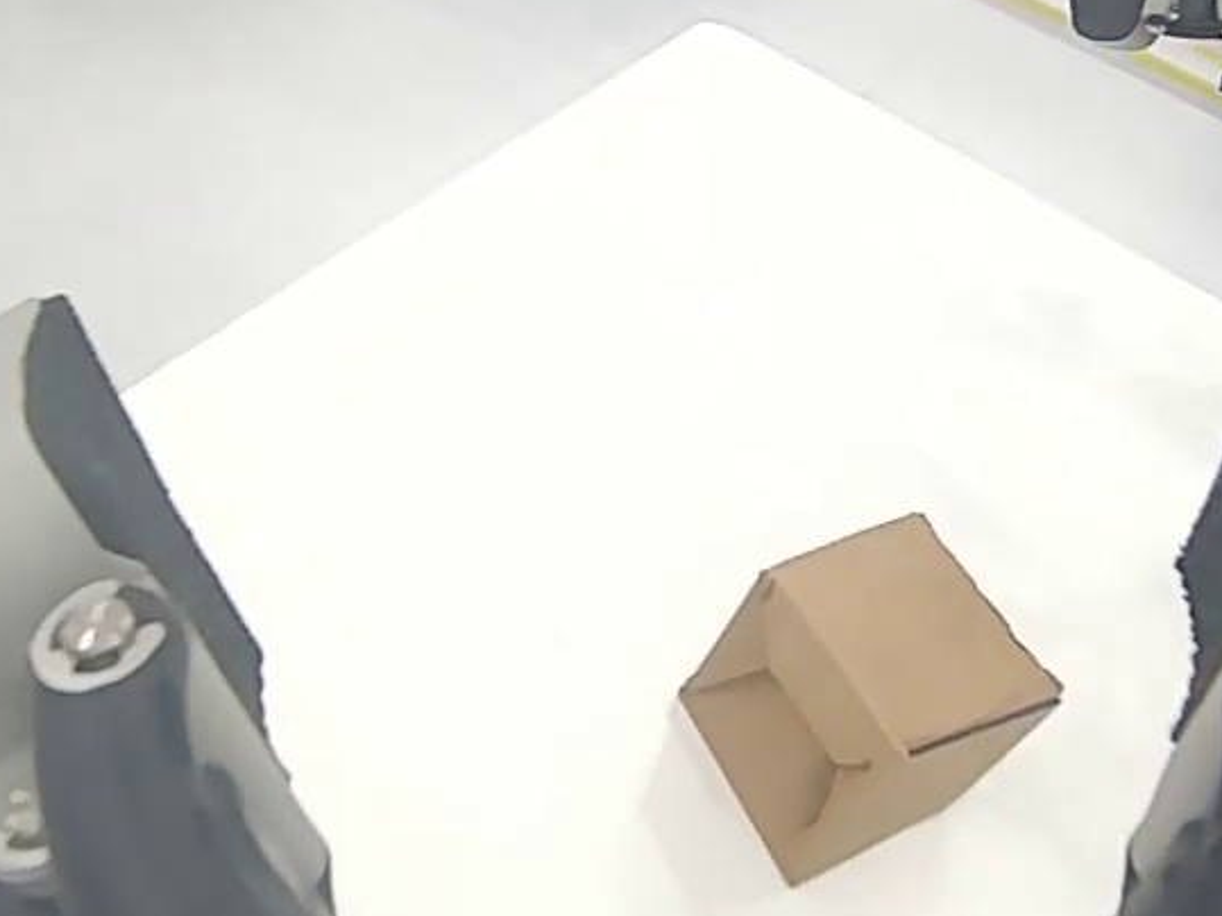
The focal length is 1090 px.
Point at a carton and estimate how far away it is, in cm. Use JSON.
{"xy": [871, 692], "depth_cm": 33.5}
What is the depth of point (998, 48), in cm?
274.1
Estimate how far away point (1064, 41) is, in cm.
290.8
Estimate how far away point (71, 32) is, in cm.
162.6
